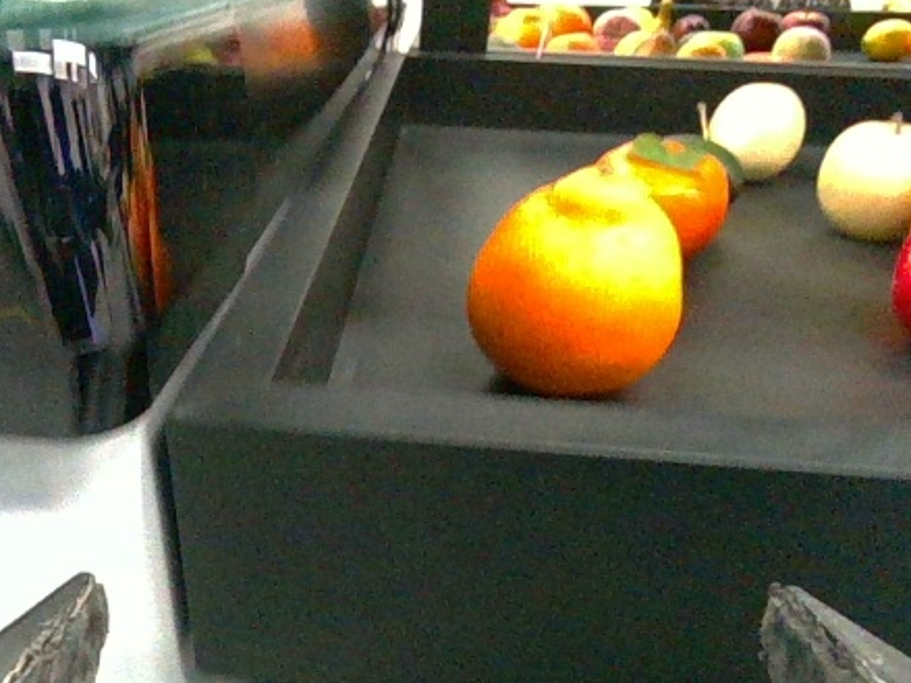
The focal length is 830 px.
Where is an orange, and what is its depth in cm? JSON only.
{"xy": [575, 289], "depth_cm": 30.2}
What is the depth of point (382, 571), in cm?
22.0
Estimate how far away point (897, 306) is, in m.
0.397
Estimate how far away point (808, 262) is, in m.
0.511
